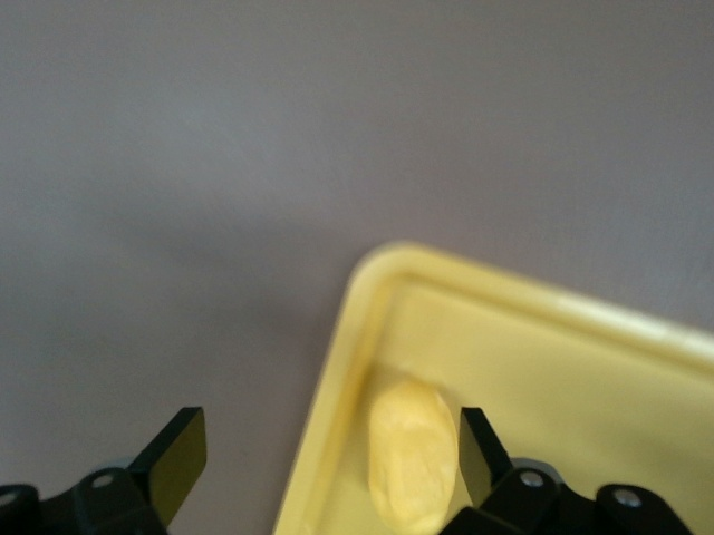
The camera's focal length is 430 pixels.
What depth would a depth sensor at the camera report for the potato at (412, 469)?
From the lens, the potato at (412, 469) is about 0.256 m away.
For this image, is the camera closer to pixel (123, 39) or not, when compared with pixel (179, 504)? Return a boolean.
false
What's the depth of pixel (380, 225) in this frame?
The distance from the camera to pixel (380, 225) is 0.306 m.
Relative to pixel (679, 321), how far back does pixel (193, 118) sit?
Relative to pixel (679, 321), pixel (193, 118) is further back by 0.076 m.
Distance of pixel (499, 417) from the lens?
The camera is separated from pixel (499, 417) by 0.289 m.
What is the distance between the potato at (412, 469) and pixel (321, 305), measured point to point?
The Euclidean distance from the potato at (412, 469) to pixel (321, 305) measures 0.126 m.
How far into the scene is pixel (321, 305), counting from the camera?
Measured from the camera, pixel (321, 305) is 0.317 m away.
